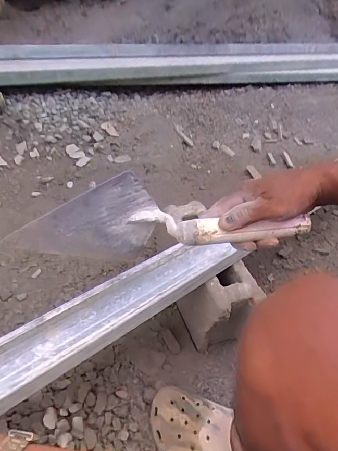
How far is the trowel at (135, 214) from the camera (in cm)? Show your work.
Edges: (41, 253), (306, 216)
Real size ≈ 33.6 cm
Size in the image = √((306 - 41)² + (253 - 216)²) = 268 px
Focal length ≈ 330 px
Depth = focal length · real size / size in the image = 330 · 33.6 / 268 = 41.4 cm
